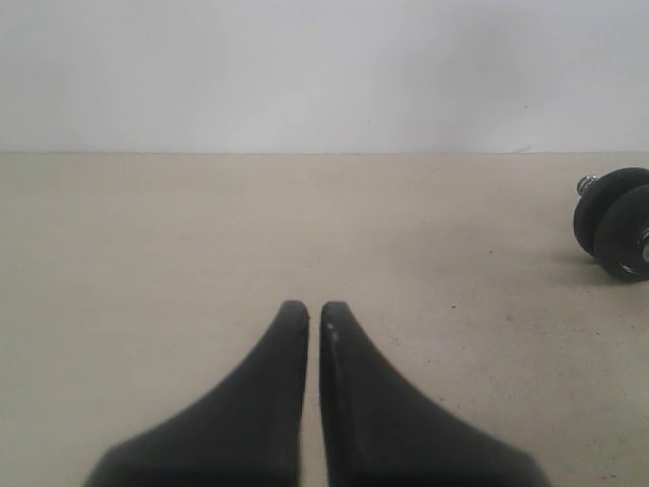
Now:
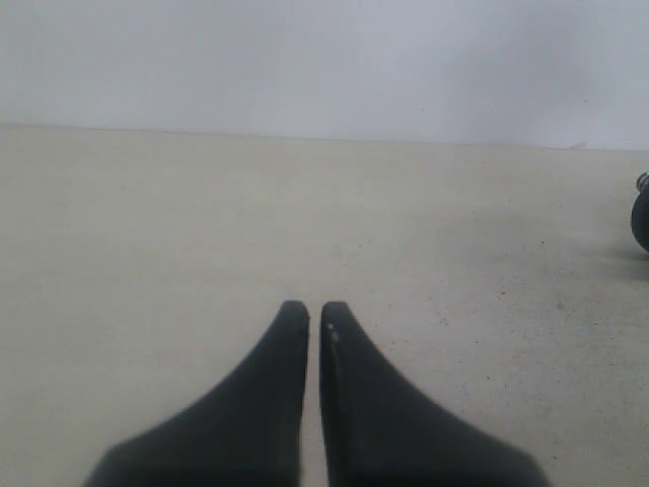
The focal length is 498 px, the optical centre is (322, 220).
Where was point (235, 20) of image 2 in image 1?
[173, 38]
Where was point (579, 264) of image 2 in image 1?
[527, 272]
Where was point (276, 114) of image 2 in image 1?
[222, 131]
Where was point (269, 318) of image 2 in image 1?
[217, 350]
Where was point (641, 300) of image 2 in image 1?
[587, 306]
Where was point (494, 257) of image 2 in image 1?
[445, 269]
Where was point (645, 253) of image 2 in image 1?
[589, 257]
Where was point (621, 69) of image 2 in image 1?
[558, 76]
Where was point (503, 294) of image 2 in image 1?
[454, 308]
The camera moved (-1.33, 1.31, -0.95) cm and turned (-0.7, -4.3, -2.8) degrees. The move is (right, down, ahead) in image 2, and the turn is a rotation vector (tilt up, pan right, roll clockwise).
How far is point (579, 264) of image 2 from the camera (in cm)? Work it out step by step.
Same point in image 1: (527, 272)
Lens distortion: small
Without the rotation = (527, 272) rotated by (0.7, 4.3, 2.8) degrees = (569, 279)
Disparity in y = 279 - 264 = 15 px
Pixels from centre = 279 - 220 = 59 px
Depth = (focal length * move down - pixels from centre * move ahead) / disparity = (498 * 1.31 - 59 * (-0.95)) / 15 = (652.38 - (-56.05)) / 15 = 708.43 / 15 = 47.2 cm
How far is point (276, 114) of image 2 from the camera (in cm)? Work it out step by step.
Same point in image 1: (222, 131)
Lens distortion: small
Without the rotation = (222, 131) rotated by (0.7, 4.3, 2.8) degrees = (265, 122)
Disparity in x = 265 - 276 = -11 px
Pixels from centre = 265 - 322 = -57 px
Depth = (focal length * move right - pixels from centre * move ahead) / disparity = (498 * (-1.33) - (-57) * (-0.95)) / (-11) = (-662.34 - 54.15) / (-11) = -716.49 / (-11) = 65.1 cm
